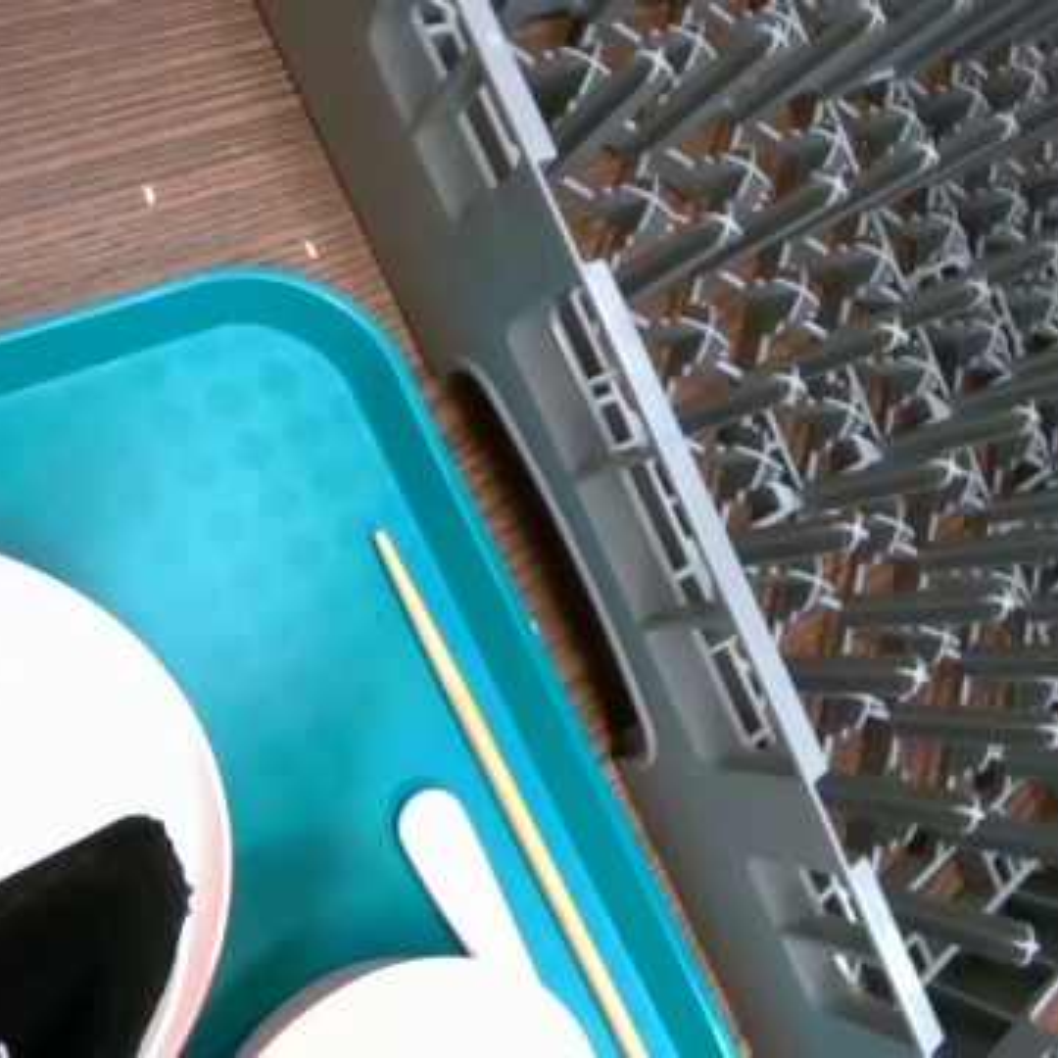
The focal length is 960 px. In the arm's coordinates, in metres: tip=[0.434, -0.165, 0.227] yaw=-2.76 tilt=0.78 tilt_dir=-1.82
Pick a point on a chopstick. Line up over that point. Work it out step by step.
Chopstick: at (504, 794)
Spot straight below the gripper: (254, 738)
Error right in the picture ≈ 0.081 m
Error up in the picture ≈ -0.021 m
Picture right, in the arm's axes = (cos(yaw), sin(yaw)) = (cos(-2.76), sin(-2.76)) = (-0.928, -0.372)
Picture up, in the arm's axes = (-sin(yaw), cos(yaw)) = (0.372, -0.928)
Move = error right * picture right + error up * picture up = 0.081 * (-0.928, -0.372) + (-0.021) * (0.372, -0.928) = (-0.083, -0.011) m
New position = tip + move = (0.434, -0.165) + (-0.083, -0.011) = (0.351, -0.176) m
Distance to move = sqrt((-0.083)^2 + (-0.011)^2) = 0.084 m
Lined up before moving (within 0.02 m)? 0.084 >= 0.02, so no
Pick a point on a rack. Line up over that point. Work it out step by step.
Rack: at (988, 386)
Spot straight below the gripper: (254, 738)
Error right in the picture ≈ 0.313 m
Error up in the picture ≈ 0.156 m
Picture right, in the arm's axes = (cos(yaw), sin(yaw)) = (cos(-2.76), sin(-2.76)) = (-0.928, -0.372)
Picture up, in the arm's axes = (-sin(yaw), cos(yaw)) = (0.372, -0.928)
Move = error right * picture right + error up * picture up = 0.313 * (-0.928, -0.372) + 0.156 * (0.372, -0.928) = (-0.232, -0.261) m
New position = tip + move = (0.434, -0.165) + (-0.232, -0.261) = (0.202, -0.426) m
Distance to move = sqrt((-0.232)^2 + (-0.261)^2) = 0.349 m
Lined up before moving (within 0.02 m)? 0.349 >= 0.02, so no
